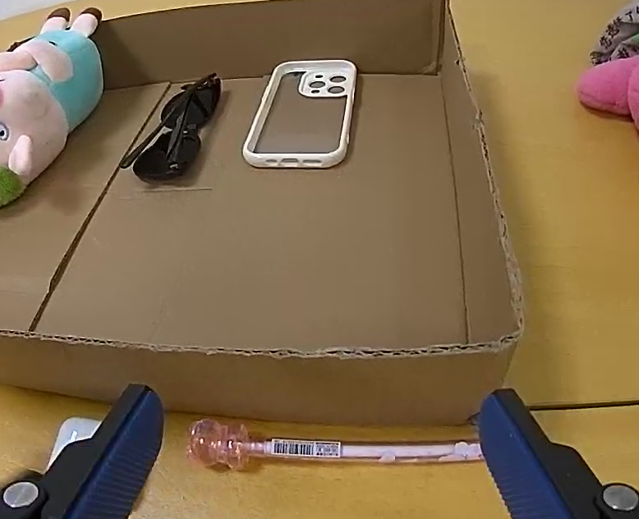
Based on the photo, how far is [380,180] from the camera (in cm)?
34.1

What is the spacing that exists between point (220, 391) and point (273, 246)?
12.3 centimetres

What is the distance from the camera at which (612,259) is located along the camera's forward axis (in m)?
0.28

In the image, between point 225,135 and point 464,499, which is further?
point 225,135

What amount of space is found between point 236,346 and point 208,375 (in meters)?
0.07

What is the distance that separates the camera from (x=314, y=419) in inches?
8.74

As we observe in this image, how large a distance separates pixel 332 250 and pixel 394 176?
8.0 centimetres

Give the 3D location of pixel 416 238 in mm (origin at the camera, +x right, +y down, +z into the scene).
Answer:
(59, -13, 302)

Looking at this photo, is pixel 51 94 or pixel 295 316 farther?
pixel 51 94

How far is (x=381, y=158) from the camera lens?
35.8 cm

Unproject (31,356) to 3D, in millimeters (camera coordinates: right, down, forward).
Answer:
(-128, 44, 197)

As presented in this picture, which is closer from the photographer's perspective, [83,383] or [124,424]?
[124,424]

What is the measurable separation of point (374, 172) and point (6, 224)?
0.953 ft

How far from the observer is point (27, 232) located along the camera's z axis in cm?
33.8

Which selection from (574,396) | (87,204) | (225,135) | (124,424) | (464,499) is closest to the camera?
(124,424)

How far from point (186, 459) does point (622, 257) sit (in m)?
0.28

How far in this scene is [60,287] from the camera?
0.30 m

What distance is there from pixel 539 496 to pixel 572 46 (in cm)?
56.7

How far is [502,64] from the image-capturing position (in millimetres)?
467

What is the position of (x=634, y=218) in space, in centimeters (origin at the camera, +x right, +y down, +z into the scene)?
(22.1, -2.8, 30.5)

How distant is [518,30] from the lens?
20.84 inches

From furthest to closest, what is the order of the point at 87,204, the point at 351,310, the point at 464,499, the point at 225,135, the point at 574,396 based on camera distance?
the point at 225,135 → the point at 87,204 → the point at 351,310 → the point at 574,396 → the point at 464,499

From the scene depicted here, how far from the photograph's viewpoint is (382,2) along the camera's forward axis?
0.39 m
